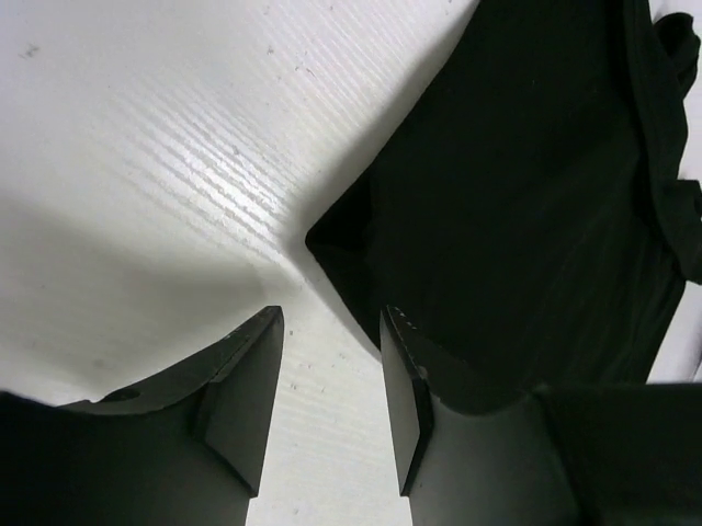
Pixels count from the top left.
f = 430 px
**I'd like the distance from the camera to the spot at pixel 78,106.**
approx. 11.3cm

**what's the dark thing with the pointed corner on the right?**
A piece of black fabric

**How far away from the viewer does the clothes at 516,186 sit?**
approx. 23.0cm

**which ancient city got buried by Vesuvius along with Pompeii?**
Herculaneum

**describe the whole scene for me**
A wrist camera looks down at a pale, glossy surface with faint grain lines and a few small marks. A dark piece of fabric lies across the right side, with one corner pointing left. Two dark gripper fingers come in from the bottom, and light reflects off the surface on the left.

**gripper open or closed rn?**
It's open, with a clear gap between the two fingers.

